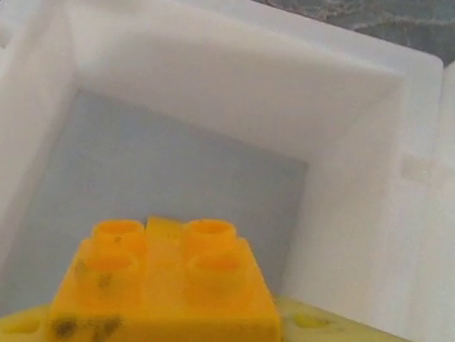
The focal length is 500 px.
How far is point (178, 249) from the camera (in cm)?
9.0
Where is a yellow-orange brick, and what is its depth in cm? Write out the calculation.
Location: (165, 323)
Edges: (46, 331), (281, 331)
Span in pixels = 281 − 46 = 235 px
Real span ≈ 3.2 cm
Distance = focal length × real span ÷ span in pixels = 500 × 3.2 ÷ 235 = 6.8 cm
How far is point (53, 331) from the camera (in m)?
0.069
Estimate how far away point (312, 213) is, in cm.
18.3
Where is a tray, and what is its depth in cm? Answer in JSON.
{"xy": [24, 85], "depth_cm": 14.5}
